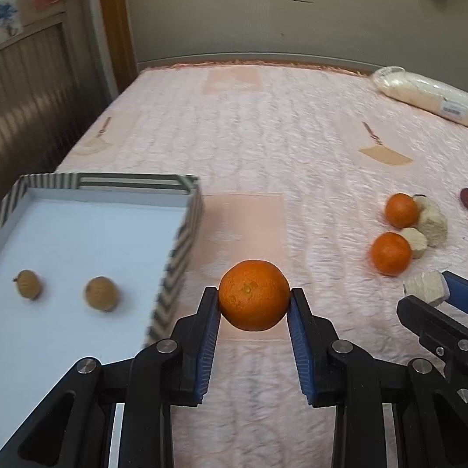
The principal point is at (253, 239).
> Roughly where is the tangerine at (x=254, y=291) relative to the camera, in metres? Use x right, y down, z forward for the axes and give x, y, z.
(0.001, 0.023, 0.107)
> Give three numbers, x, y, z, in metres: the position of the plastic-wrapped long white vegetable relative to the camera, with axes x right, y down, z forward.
(0.343, -0.252, 0.368)
